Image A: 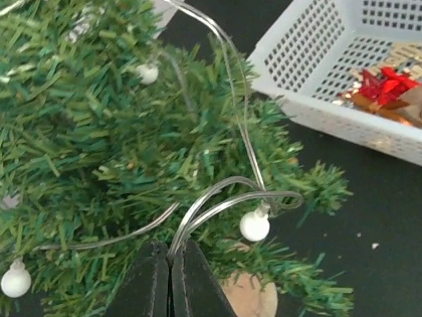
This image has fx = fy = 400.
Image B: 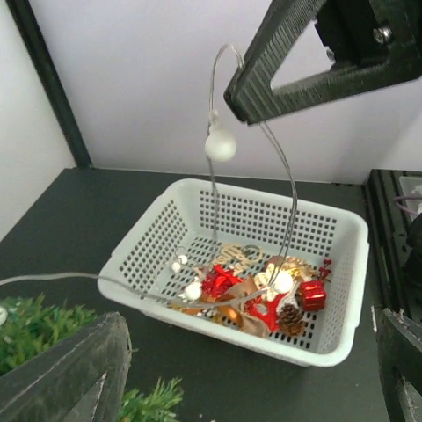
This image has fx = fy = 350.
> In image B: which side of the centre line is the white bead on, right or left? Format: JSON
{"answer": "right"}
